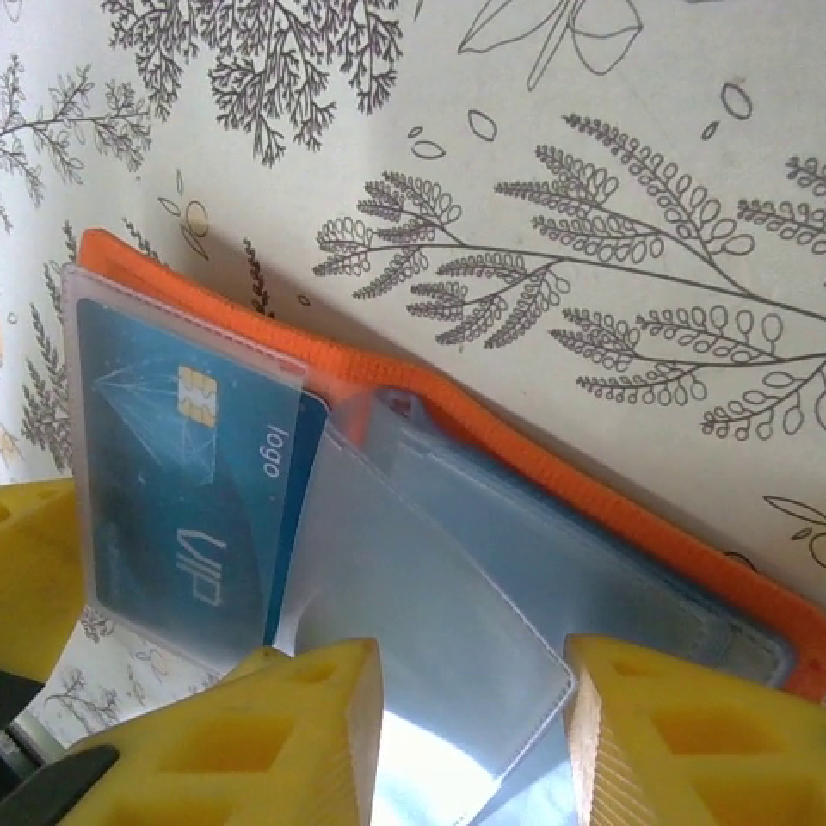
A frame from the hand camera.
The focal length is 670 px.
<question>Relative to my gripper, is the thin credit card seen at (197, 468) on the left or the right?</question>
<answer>Left.</answer>
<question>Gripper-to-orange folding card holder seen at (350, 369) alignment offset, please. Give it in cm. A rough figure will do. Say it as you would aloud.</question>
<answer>Left: two centimetres and up: three centimetres.</answer>
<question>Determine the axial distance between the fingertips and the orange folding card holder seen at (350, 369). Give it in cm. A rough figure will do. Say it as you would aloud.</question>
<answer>Three centimetres.</answer>
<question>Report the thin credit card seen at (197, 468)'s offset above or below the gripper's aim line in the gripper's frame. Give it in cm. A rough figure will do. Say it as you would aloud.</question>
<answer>Up: one centimetre.</answer>
